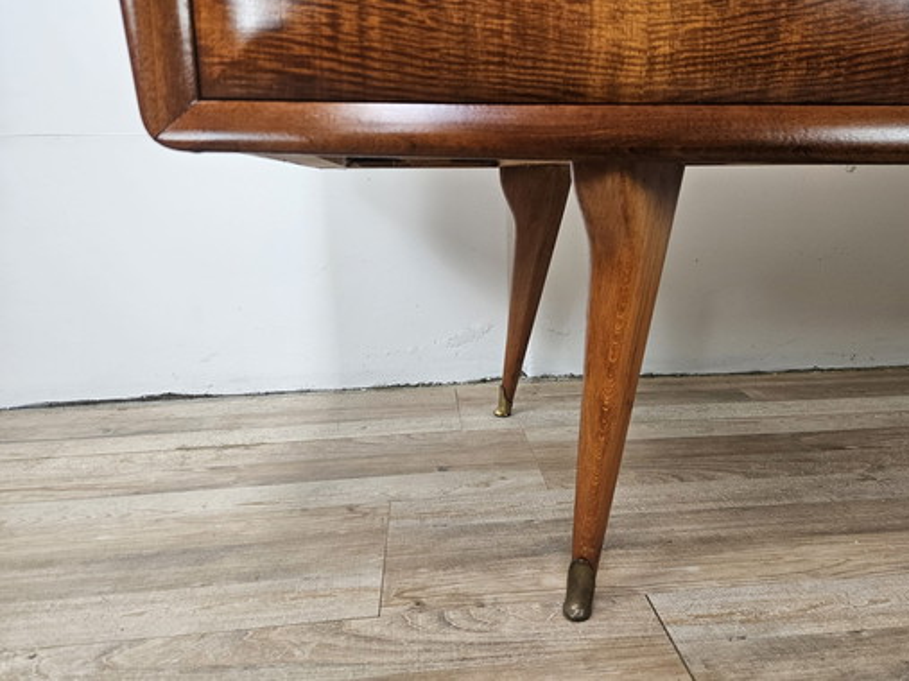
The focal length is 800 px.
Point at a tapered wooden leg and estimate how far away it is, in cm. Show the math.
Pixel: (615, 337)
Edge pixels: (580, 617), (633, 165)
Size in pixels = √((633 - 580)² + (617 - 165)²) = 455 px
True size ≈ 26.2 cm
Depth = focal length · true size / size in pixels = 800 · 26.2 / 455 = 46.1 cm
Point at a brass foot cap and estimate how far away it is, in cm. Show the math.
Pixel: (580, 590)
Edge pixels: (576, 620), (583, 560)
Size in pixels = √((583 - 576)² + (620 - 560)²) = 60 px
True size ≈ 3.8 cm
Depth = focal length · true size / size in pixels = 800 · 3.8 / 60 = 50.7 cm
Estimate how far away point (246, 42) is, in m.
0.40
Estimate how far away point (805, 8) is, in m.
0.41
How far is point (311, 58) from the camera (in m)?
0.40
